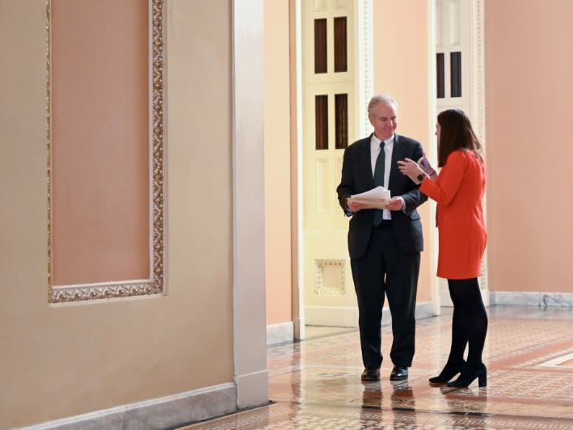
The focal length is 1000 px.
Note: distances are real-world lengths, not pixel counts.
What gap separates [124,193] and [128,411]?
32.5 inches

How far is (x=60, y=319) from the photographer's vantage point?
3.48 metres

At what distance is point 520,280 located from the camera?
1131 centimetres

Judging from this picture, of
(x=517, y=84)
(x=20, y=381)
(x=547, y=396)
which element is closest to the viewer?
(x=20, y=381)

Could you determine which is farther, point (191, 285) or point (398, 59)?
point (398, 59)

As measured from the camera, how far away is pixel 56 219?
3516mm

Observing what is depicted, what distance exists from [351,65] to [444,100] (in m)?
3.03

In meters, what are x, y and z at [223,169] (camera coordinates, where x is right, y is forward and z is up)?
(-0.27, 4.36, 0.20)

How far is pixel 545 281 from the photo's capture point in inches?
439

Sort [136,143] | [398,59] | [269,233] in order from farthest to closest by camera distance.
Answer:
[398,59]
[269,233]
[136,143]

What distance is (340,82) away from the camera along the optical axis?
851 centimetres

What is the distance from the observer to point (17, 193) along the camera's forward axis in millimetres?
3321

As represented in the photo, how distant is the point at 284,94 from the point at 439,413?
375cm

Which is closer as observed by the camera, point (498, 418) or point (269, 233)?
point (498, 418)

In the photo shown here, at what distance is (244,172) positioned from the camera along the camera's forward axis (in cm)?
448

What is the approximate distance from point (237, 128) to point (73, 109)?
0.99m

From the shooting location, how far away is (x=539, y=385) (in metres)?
5.10

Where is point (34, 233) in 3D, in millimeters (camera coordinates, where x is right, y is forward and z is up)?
(-853, 3390, -62)

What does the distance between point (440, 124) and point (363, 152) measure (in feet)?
1.65

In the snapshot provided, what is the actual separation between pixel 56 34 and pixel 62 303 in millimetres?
947

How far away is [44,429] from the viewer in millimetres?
3369

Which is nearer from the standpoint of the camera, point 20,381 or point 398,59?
point 20,381

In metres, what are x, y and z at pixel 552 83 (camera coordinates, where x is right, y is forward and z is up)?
(2.95, 11.17, 1.45)
